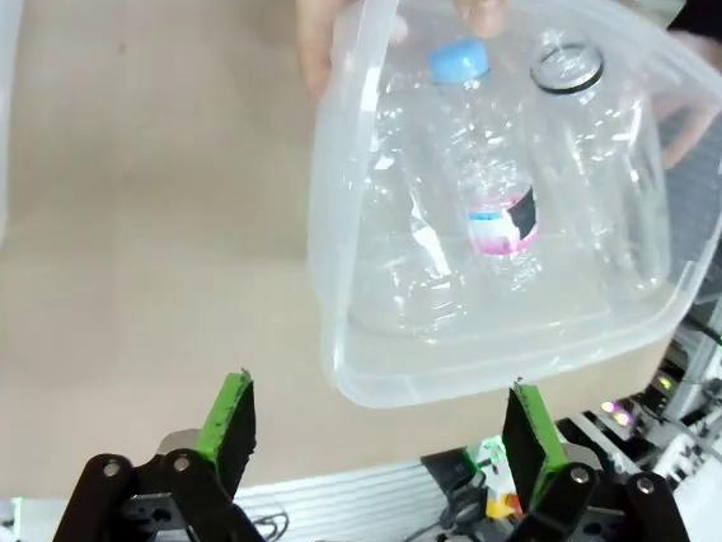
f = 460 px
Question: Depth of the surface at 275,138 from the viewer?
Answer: about 32.5 cm

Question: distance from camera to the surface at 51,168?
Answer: about 26.7 cm

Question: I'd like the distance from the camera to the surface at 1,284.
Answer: about 28.0 cm

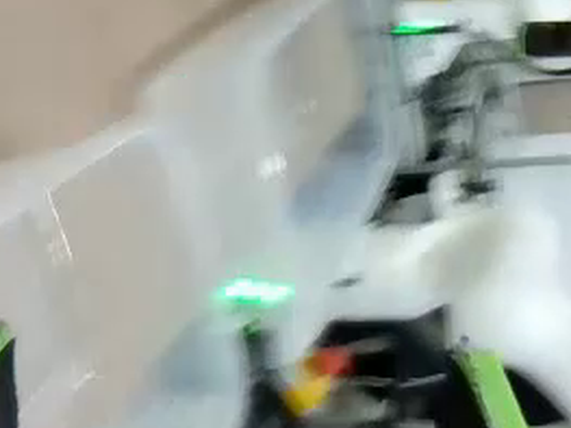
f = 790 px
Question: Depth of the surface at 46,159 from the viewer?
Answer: about 46.0 cm

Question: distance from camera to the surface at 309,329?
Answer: about 96.0 cm

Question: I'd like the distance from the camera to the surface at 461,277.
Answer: about 88.9 cm

